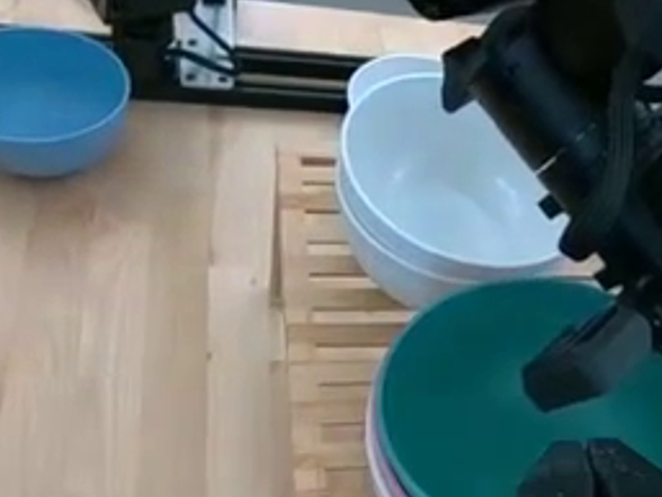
Comparing pixel (x=132, y=305) with pixel (x=410, y=423), the object at greater depth is pixel (x=132, y=305).
Depth comparison of pixel (x=637, y=184) and pixel (x=320, y=75): the farther is pixel (x=320, y=75).
The actual distance between pixel (x=320, y=75) and pixel (x=421, y=418) is close to 60.7cm.
When pixel (x=132, y=433) and pixel (x=421, y=418) are compared by distance to the camera, the closer is pixel (x=421, y=418).
